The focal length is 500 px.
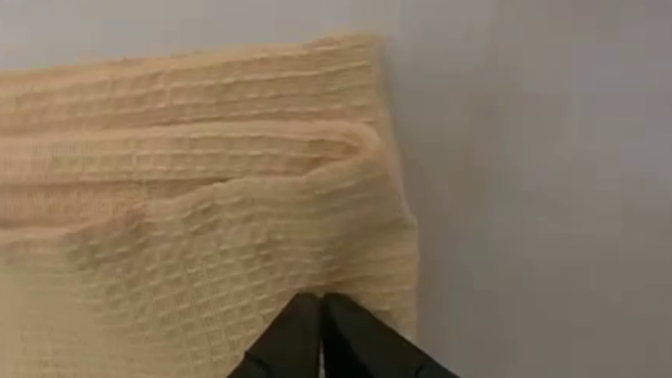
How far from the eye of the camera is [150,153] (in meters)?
0.111

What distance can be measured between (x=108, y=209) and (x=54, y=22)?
4.6 cm

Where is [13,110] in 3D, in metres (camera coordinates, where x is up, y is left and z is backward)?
(0.020, 0.080, -0.117)

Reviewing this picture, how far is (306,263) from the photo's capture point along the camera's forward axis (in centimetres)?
10.6

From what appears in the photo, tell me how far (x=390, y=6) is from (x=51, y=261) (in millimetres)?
96

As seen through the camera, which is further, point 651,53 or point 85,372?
point 85,372

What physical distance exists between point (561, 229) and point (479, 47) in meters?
0.039

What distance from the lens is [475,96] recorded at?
103mm

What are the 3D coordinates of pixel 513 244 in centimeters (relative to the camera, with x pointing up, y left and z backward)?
(-1.1, -3.5, -10.5)

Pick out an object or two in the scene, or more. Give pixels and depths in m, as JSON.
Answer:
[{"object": "stacked folded layers", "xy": [166, 128], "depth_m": 0.111}]

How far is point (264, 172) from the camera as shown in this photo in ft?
0.352

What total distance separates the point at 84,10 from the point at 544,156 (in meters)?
0.105

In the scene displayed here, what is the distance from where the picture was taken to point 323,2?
0.105 metres

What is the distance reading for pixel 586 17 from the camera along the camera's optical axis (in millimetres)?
99

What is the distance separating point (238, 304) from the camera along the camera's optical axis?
0.366ft

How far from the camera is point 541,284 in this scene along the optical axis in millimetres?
105
